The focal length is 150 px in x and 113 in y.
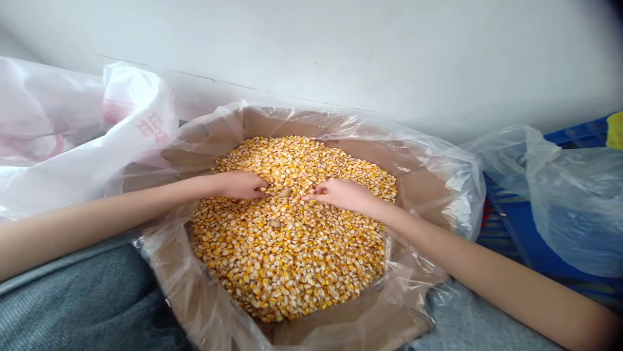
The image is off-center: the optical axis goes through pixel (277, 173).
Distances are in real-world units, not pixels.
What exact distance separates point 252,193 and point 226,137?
168mm

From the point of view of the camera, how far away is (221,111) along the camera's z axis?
26.0 cm

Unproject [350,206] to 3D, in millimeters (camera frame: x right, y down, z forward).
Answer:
(109, 65, 230)

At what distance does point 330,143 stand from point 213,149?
0.281 meters

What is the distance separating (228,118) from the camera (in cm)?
27.8

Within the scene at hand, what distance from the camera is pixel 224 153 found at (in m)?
0.360

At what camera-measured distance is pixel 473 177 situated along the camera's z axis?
0.221m

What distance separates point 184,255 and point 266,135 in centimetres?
32.8

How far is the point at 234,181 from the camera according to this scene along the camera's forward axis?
0.788 feet

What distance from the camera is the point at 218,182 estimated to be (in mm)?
223

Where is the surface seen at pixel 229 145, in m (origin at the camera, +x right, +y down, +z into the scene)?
(-0.109, -0.087, 0.346)

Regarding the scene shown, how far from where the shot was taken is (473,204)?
0.679 feet

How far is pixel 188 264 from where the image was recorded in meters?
0.174

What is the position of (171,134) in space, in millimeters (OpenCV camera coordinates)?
(-167, -83, 241)

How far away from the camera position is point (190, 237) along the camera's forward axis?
10.05 inches
